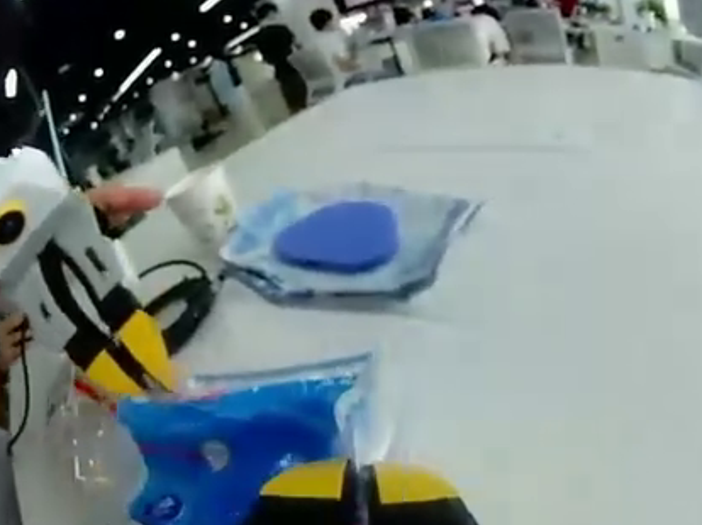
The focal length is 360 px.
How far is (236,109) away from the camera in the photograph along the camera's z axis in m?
3.72

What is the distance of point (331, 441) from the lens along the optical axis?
0.12 m

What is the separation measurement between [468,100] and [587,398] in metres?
0.55

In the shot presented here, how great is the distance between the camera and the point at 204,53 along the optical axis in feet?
13.91

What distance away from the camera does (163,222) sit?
0.57 metres

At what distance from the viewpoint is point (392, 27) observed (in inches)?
115.31

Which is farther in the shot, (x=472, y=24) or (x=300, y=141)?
(x=472, y=24)

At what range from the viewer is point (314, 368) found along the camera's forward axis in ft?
0.62

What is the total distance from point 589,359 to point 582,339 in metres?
0.01

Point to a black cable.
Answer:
(189, 305)

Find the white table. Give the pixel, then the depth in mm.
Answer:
(619,261), 173 mm

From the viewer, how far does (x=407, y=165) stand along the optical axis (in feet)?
1.25

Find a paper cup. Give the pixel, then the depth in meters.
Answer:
(206, 204), 0.330 meters

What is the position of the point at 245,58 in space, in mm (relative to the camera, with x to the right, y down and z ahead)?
(-1185, -2352, 3496)

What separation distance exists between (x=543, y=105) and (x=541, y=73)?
1.015ft

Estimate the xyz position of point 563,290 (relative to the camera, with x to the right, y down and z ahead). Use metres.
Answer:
(0.117, 0.013, 0.174)

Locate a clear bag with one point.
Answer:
(429, 239)

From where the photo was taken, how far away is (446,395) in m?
0.15

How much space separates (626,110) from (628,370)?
44.2 centimetres

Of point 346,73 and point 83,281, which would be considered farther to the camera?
point 346,73

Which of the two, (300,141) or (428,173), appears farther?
(300,141)
